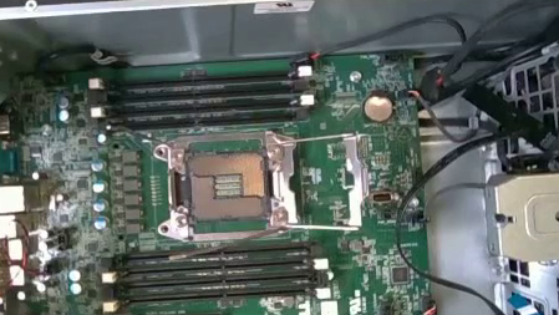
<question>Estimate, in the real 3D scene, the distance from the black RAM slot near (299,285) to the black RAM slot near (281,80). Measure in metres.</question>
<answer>0.150</answer>
